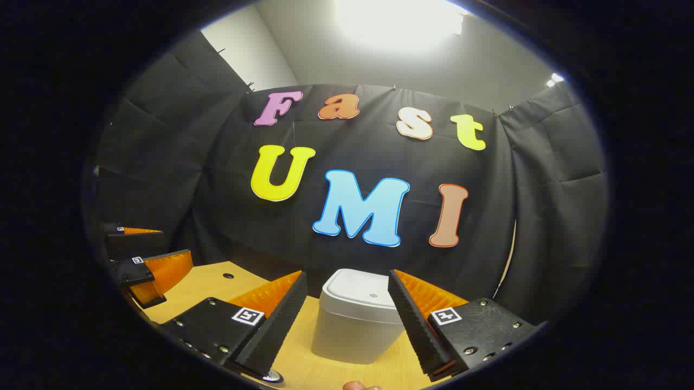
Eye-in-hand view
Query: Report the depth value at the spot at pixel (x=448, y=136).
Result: It's 656 millimeters away.
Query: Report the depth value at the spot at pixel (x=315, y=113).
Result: It's 751 millimeters away.
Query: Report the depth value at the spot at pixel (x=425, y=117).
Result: It's 690 millimeters away.
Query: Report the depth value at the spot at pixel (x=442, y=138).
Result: It's 657 millimeters away.
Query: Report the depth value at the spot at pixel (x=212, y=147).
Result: It's 716 millimeters away.
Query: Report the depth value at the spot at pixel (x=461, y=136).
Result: It's 639 millimeters away.
